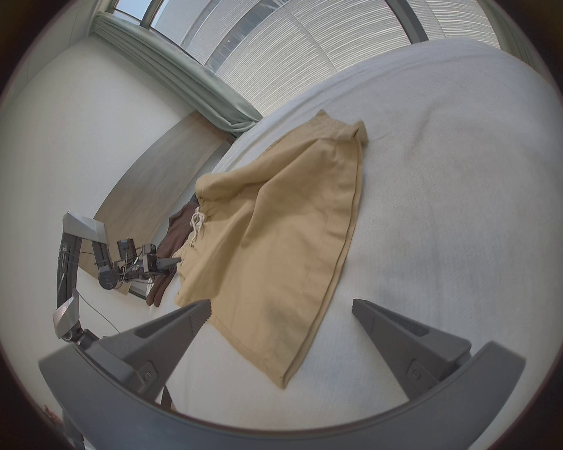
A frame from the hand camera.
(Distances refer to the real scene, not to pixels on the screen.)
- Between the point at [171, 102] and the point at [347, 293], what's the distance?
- approx 166.5 cm
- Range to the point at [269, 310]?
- Roughly 12.5 cm from the viewpoint.
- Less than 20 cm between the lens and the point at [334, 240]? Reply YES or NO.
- YES.
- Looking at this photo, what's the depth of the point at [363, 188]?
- About 12.8 cm from the camera.
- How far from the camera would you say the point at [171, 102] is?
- That's 88.3 cm.
